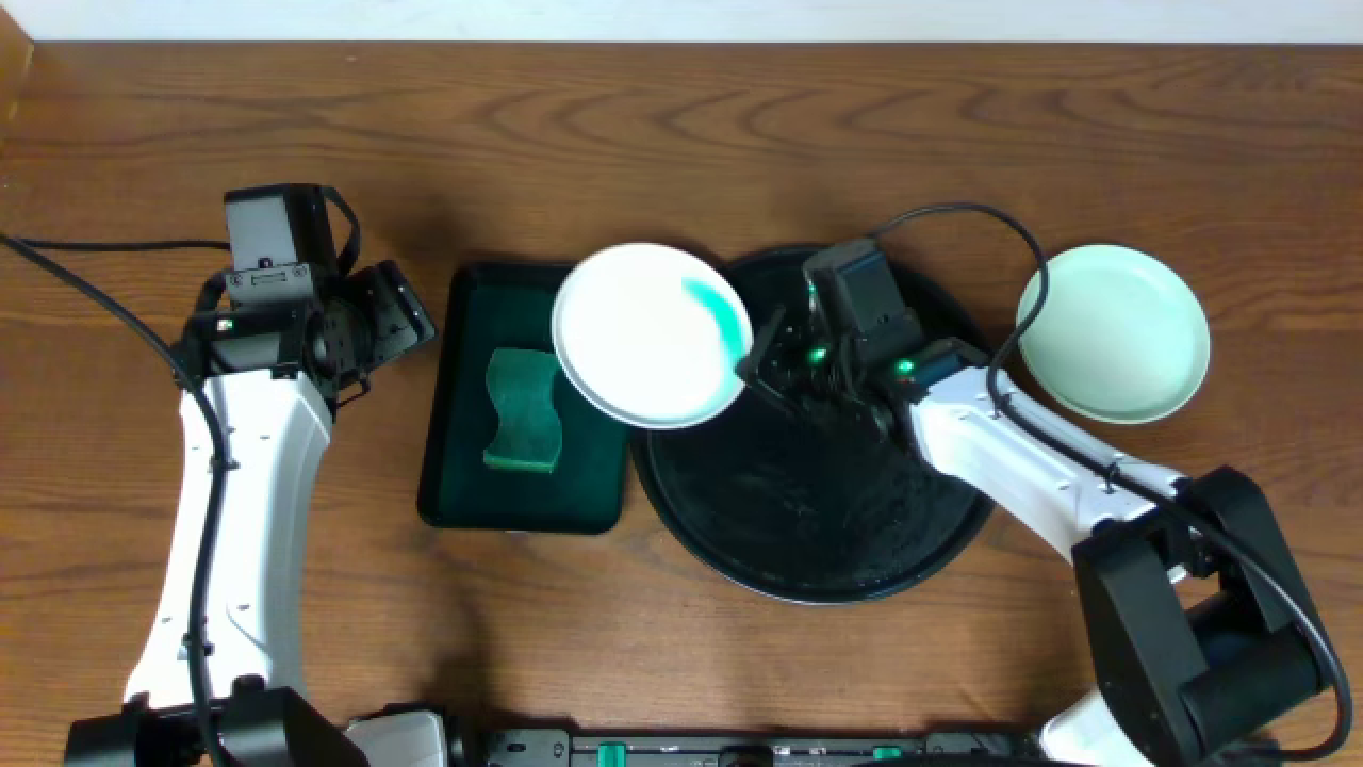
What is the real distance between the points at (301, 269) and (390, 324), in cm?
13.4
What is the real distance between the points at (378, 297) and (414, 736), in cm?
30.7
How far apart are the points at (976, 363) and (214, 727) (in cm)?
47.7
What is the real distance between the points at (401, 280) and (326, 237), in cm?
12.0
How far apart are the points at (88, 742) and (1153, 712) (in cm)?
46.8
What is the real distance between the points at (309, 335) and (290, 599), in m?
0.148
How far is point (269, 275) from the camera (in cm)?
58.0
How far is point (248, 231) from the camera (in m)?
0.576
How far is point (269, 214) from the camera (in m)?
0.576
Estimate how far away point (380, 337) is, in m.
0.712
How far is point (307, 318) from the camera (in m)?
0.538
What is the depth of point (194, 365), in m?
0.516
